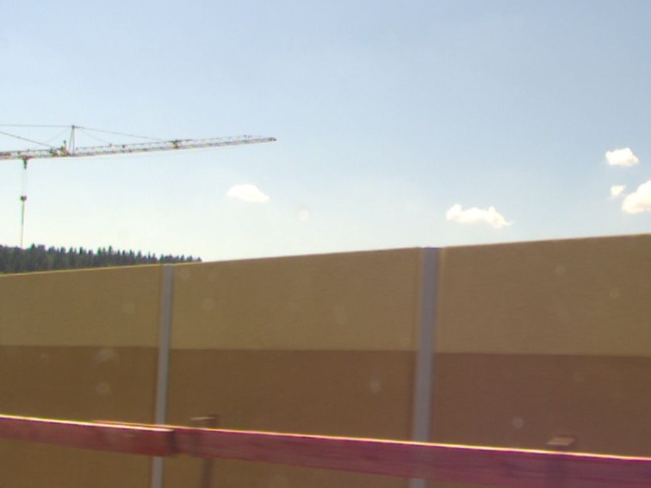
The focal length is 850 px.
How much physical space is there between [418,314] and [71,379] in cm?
735

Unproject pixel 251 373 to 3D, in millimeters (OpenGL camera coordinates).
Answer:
(-1024, -1763, -12274)

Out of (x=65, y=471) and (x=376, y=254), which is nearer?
(x=376, y=254)

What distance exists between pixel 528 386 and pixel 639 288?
5.46 feet

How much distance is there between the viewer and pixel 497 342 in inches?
376

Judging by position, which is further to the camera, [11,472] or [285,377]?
[11,472]

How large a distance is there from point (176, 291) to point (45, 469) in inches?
174

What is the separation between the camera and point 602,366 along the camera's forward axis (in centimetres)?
860

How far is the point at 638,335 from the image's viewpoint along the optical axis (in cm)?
838

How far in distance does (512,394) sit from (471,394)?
561mm

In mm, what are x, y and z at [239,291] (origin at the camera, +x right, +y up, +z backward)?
(-1194, -667, -12646)

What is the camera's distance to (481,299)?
9.78m

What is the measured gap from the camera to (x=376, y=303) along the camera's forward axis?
1084 centimetres

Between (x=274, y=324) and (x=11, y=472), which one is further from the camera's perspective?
(x=11, y=472)

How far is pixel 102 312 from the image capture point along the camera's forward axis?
14.8 metres

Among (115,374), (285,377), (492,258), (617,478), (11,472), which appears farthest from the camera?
(11,472)

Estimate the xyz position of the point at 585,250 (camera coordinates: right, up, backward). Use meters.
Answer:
(2.81, -0.04, -8.92)

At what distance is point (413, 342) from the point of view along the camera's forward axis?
409 inches

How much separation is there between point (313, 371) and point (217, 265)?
8.09 ft

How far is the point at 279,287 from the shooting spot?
12.1 m

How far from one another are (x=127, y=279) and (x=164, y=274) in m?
0.86

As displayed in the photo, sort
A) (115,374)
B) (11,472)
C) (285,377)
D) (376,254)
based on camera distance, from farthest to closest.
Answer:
(11,472) > (115,374) > (285,377) > (376,254)

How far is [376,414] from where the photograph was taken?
34.9 feet
